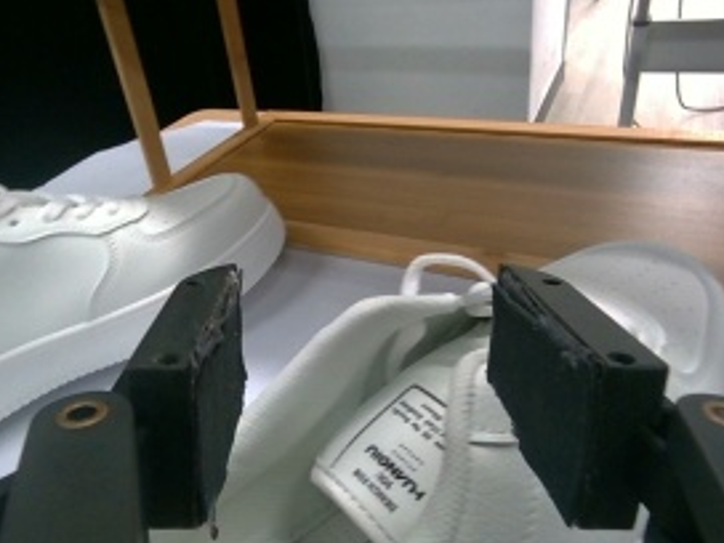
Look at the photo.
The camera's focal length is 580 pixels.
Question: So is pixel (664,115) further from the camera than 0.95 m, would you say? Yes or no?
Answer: Yes

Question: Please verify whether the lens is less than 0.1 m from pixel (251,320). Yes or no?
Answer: No

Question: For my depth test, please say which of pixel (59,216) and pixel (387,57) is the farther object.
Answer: pixel (387,57)

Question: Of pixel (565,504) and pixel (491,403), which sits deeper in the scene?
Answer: pixel (491,403)

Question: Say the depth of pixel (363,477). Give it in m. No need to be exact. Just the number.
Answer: 0.17

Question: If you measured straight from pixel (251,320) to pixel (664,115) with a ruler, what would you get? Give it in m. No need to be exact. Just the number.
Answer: 2.12

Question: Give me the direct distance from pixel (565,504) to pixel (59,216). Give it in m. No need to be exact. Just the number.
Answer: 0.29

